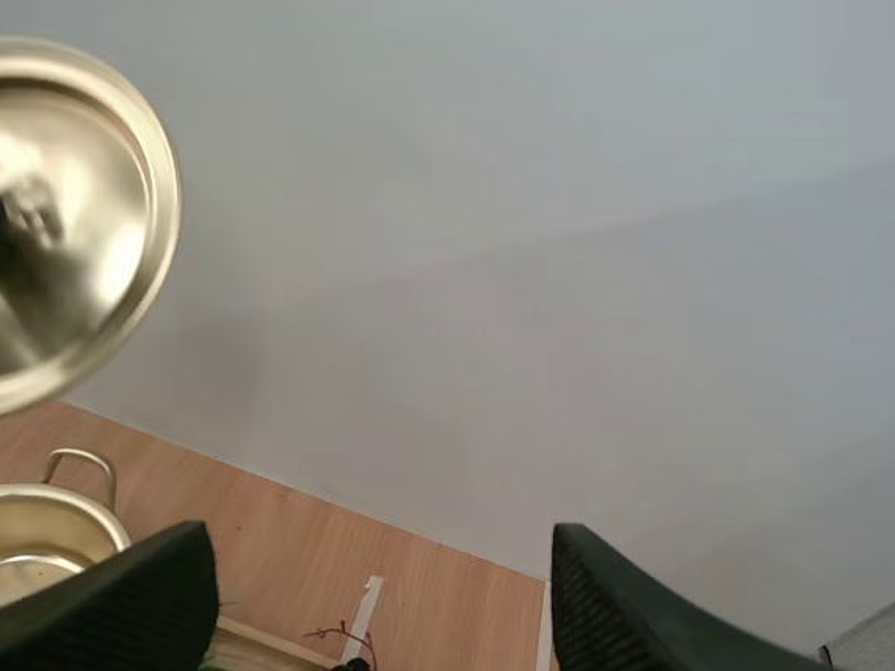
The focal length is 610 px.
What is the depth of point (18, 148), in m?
0.248
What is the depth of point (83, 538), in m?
0.456
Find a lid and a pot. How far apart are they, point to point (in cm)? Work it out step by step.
Lid: at (63, 181), depth ≈ 25.4 cm
Pot: at (18, 536), depth ≈ 45.4 cm
Gap across the image ≈ 26.0 cm
Depth gap = 45.4 − 25.4 = 20.0 cm
Total distance = √(gap across the image² + depth gap²) = √(26.0² + 20.0²) = 32.8 cm
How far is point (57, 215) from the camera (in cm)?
25.4
